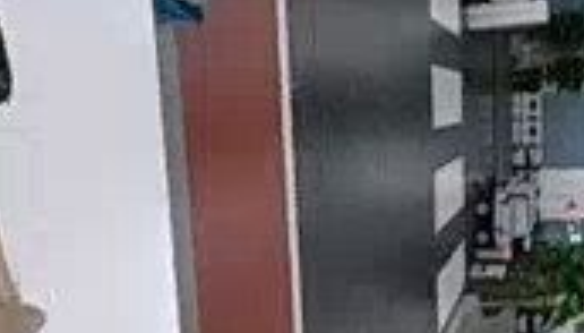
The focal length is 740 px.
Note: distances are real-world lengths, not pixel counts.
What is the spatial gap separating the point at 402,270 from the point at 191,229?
310.5 centimetres

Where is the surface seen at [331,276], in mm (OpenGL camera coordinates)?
(197, -564, -3708)

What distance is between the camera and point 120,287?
419 mm

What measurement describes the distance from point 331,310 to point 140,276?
3.338 meters

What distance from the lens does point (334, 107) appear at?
3.793 m

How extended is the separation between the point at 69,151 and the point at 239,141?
7.615ft

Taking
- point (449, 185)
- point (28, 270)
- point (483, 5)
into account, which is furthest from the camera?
point (483, 5)

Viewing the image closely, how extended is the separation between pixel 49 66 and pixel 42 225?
8.0 centimetres

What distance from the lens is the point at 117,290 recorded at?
0.417 meters

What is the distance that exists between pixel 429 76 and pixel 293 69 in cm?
339.9

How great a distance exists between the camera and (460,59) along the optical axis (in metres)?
8.209

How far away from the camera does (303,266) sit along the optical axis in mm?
3316

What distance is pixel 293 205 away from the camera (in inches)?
126.21

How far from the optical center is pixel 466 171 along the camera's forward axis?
27.981 ft

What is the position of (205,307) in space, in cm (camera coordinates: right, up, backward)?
(-29.1, -47.6, -244.2)

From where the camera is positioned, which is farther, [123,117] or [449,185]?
[449,185]

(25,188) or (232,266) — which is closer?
(25,188)

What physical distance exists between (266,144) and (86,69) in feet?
8.392

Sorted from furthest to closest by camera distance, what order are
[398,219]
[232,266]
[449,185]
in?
[449,185] > [398,219] > [232,266]

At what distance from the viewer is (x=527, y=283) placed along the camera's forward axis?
8.440 m

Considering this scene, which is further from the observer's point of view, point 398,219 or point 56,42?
point 398,219

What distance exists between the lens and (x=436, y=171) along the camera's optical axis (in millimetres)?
6562

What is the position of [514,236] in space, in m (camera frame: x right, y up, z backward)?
(2.804, -0.892, -9.292)
